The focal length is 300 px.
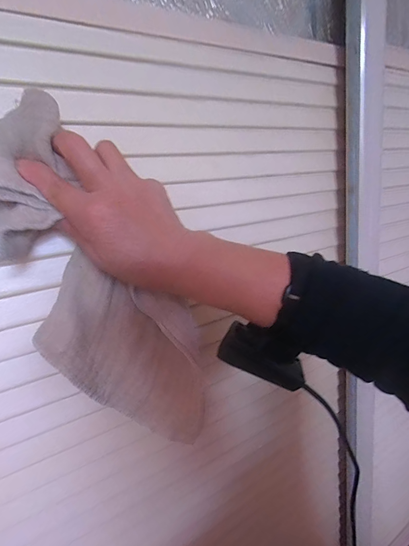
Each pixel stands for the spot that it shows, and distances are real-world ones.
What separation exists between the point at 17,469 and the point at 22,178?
244mm

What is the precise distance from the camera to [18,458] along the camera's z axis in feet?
0.821

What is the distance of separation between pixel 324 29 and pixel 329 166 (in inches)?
6.28

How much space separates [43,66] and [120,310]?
200 mm

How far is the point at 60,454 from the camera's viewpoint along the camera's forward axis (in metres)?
0.270

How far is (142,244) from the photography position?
0.687 feet

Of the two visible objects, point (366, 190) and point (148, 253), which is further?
point (366, 190)

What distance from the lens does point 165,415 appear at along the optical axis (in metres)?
0.271

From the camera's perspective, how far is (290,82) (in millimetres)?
357

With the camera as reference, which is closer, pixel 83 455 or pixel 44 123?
pixel 44 123

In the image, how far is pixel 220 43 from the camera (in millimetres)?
313

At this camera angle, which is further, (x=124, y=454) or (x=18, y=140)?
(x=124, y=454)

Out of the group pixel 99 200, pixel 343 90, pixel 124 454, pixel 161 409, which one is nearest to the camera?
pixel 99 200

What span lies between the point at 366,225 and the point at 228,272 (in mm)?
293

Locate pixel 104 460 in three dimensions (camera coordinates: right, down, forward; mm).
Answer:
(-103, 194, 293)

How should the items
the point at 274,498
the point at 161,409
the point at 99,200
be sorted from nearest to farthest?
1. the point at 99,200
2. the point at 161,409
3. the point at 274,498

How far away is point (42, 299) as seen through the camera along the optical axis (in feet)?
0.819

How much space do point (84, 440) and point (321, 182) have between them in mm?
410

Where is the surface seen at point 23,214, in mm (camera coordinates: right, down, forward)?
(-127, -40, 211)

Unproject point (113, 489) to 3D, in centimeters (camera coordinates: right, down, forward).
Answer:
(-9.6, 23.1, 30.0)

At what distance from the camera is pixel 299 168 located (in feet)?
1.244

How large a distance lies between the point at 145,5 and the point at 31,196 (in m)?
0.203

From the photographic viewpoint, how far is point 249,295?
0.706ft
